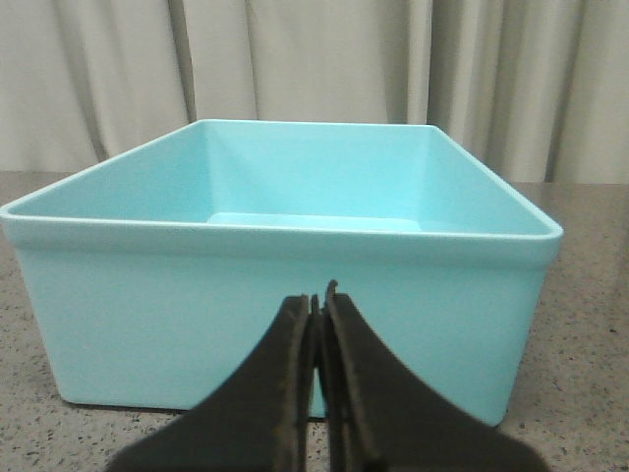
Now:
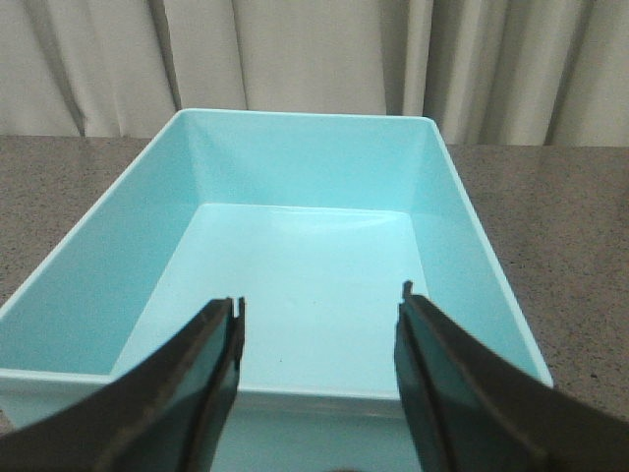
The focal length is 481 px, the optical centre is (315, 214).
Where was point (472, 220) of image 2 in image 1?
[478, 169]
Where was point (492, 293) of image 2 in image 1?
[502, 210]
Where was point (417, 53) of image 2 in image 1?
[418, 93]
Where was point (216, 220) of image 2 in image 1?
[228, 225]
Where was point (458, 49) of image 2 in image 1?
[456, 91]
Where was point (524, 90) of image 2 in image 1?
[521, 130]
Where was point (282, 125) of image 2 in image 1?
[294, 133]
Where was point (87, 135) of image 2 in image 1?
hidden
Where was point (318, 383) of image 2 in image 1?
hidden
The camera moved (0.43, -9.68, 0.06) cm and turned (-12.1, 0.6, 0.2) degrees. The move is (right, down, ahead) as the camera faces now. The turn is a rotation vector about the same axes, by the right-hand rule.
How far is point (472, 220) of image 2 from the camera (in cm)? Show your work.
Same point in image 1: (478, 169)
Lens distortion: small
Without the rotation = (478, 169) rotated by (12.1, -0.6, -0.2) degrees = (479, 63)
Shift in y = 63 − 220 = -157 px
Pixels from centre = 63 − 214 = -151 px
Depth = (focal length × move down − pixels from centre × move ahead) ÷ shift = (481 × (-9.68) − (-151) × 0.06) ÷ (-157) = (-4656.08 − (-9.06)) ÷ (-157) = -4647.02 ÷ (-157) = 29.6 cm
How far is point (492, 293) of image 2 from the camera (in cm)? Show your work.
Same point in image 1: (502, 210)
Lens distortion: small
Without the rotation = (502, 210) rotated by (12.1, -0.6, -0.2) degrees = (501, 106)
Shift in y = 106 − 293 = -187 px
Pixels from centre = 106 − 214 = -108 px
Depth = (focal length × move down − pixels from centre × move ahead) ÷ shift = (481 × (-9.68) − (-108) × 0.06) ÷ (-187) = (-4656.08 − (-6.48)) ÷ (-187) = -4649.6 ÷ (-187) = 24.9 cm
